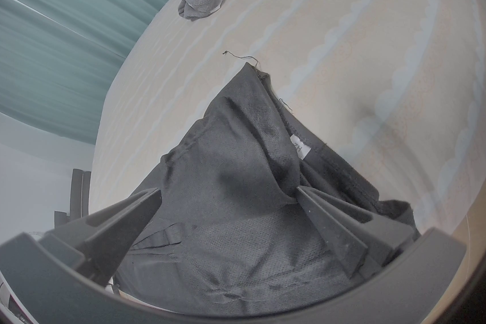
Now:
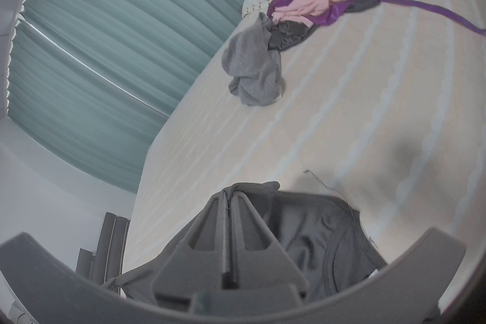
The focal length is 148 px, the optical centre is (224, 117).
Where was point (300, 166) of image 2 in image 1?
[221, 50]
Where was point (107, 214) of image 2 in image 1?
[74, 171]
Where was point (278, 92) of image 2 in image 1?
[217, 4]
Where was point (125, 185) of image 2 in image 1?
[88, 138]
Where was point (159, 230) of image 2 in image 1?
[111, 156]
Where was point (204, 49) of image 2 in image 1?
out of view
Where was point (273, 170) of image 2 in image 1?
[200, 62]
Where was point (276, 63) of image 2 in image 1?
out of view
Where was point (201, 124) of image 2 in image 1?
[152, 50]
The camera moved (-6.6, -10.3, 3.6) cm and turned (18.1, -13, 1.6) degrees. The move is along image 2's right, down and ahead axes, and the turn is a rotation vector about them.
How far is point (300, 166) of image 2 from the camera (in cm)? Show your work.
In image 1: (221, 50)
Lens distortion: too large to triangulate
Depth ≈ 19.9 cm
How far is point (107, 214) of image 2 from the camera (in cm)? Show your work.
In image 1: (74, 171)
Lens distortion: too large to triangulate
Depth ≈ 153.5 cm
